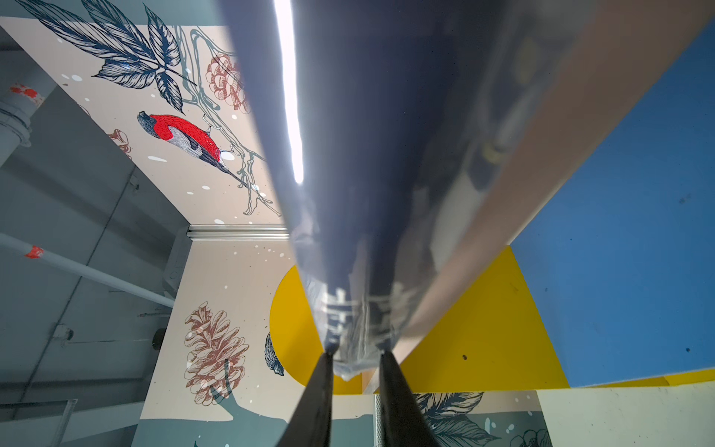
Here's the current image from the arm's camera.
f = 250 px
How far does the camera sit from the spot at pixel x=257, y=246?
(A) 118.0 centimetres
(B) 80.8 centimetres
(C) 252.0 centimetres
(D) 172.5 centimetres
(B) 80.8 centimetres
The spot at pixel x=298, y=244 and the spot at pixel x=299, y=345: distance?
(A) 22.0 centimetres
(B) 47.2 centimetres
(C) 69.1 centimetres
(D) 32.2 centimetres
(D) 32.2 centimetres
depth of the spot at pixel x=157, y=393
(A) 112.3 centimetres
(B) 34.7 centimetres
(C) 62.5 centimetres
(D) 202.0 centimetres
(C) 62.5 centimetres
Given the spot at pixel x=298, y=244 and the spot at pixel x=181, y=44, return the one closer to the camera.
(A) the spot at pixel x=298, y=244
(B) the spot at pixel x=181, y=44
(A) the spot at pixel x=298, y=244
